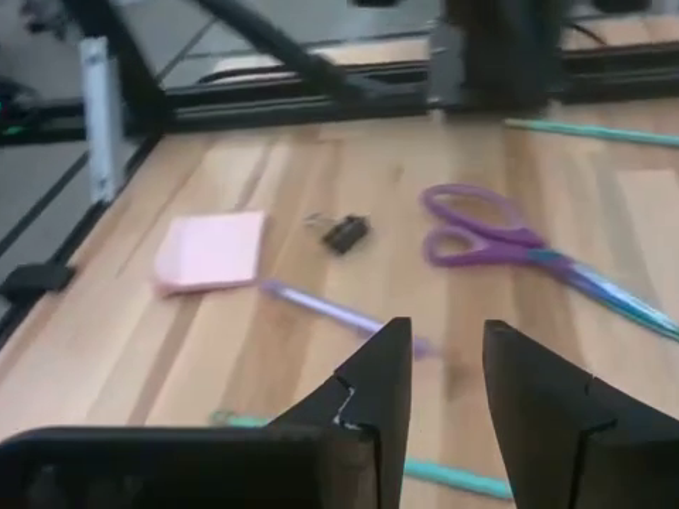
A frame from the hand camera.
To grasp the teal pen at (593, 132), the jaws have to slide right.
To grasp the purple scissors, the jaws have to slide right.
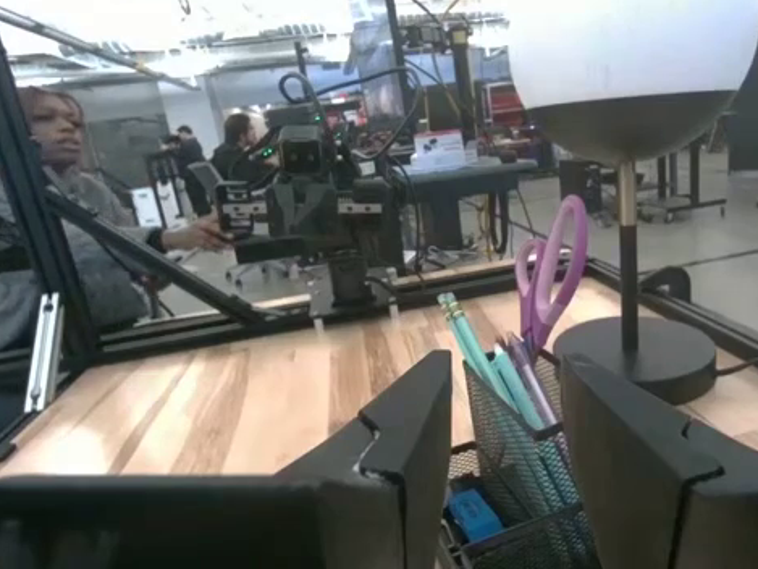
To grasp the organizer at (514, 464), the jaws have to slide right.
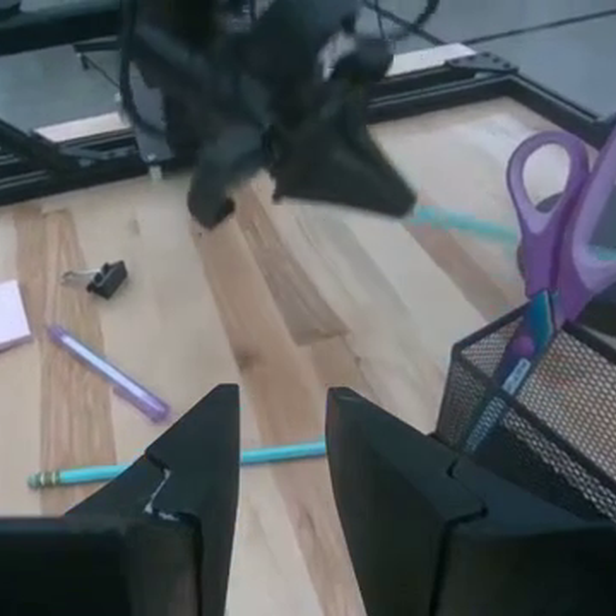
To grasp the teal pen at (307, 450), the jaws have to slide right.
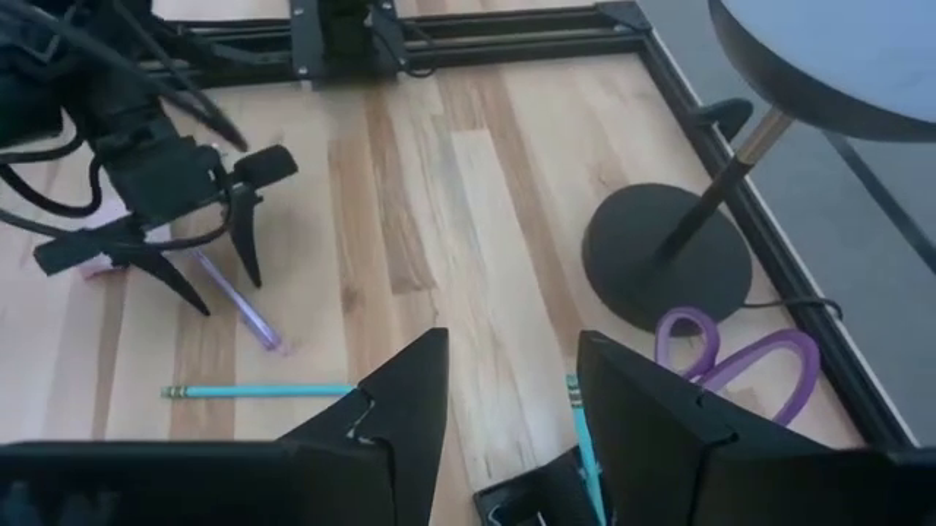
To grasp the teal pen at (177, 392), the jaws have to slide left.
